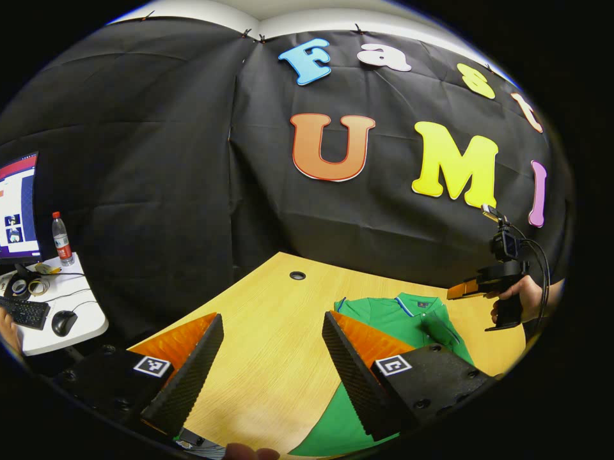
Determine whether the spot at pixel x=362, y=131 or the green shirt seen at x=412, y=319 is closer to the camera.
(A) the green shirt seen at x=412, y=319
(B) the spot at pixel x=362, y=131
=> A
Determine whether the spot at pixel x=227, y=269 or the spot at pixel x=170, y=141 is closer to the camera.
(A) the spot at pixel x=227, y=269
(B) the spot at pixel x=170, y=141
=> B
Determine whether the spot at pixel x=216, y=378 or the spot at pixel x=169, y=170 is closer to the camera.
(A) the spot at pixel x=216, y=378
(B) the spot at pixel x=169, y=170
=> A
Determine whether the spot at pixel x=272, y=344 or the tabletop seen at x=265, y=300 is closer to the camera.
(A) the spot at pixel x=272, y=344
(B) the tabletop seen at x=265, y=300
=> A
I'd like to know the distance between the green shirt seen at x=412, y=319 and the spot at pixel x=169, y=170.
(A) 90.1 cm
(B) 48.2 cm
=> A
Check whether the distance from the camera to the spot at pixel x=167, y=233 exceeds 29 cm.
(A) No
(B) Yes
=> B
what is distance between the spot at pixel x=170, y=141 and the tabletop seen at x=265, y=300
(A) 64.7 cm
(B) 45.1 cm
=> A
